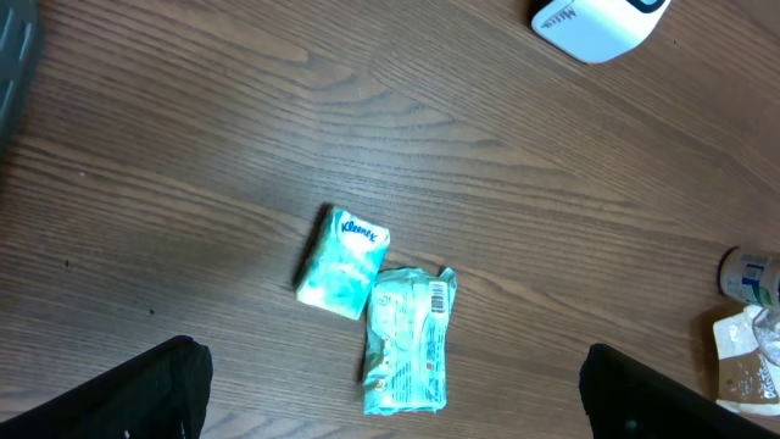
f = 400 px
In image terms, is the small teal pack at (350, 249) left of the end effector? yes
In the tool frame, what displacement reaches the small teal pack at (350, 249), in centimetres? The hand-frame displacement from the fingertips to the small teal pack at (350, 249) is 3.0 centimetres to the left, 7.9 centimetres down and 18.6 centimetres forward.
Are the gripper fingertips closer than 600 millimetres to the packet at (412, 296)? yes
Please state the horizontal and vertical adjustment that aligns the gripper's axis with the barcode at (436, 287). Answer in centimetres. To line the gripper up with the barcode at (436, 287) in its own frame, it should move 3.9 centimetres to the right and 12.5 centimetres down.
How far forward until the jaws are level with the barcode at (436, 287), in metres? For the fingertips to be even with the barcode at (436, 287), the arm must advance 0.202 metres.
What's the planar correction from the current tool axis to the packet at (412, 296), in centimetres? Aligning the claw with the packet at (412, 296) in the gripper's own frame takes 1.8 centimetres to the right and 12.7 centimetres down.
